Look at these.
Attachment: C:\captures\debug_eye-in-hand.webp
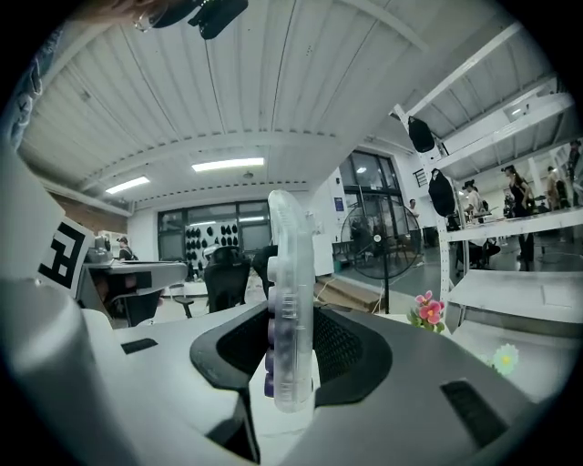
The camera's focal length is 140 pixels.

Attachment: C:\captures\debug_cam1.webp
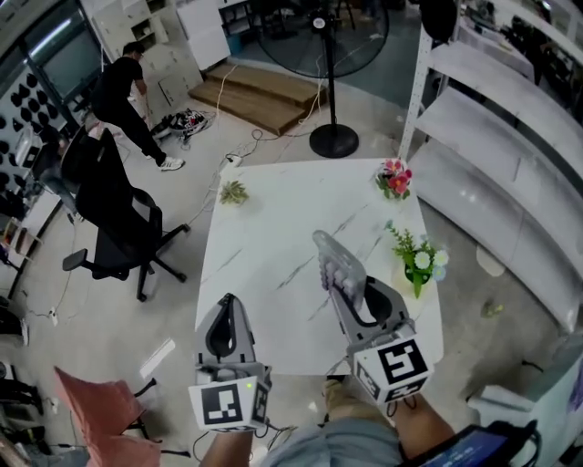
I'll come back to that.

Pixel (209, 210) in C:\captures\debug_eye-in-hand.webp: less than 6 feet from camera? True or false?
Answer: false
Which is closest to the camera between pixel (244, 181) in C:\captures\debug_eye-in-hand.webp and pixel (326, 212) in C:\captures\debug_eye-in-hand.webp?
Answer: pixel (244, 181) in C:\captures\debug_eye-in-hand.webp
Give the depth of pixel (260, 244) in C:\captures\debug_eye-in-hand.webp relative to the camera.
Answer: 12.2 feet
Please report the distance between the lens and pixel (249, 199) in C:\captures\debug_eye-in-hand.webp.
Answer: 12.3 feet
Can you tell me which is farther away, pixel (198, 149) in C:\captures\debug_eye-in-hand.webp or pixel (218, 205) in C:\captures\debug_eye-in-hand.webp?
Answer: pixel (218, 205) in C:\captures\debug_eye-in-hand.webp
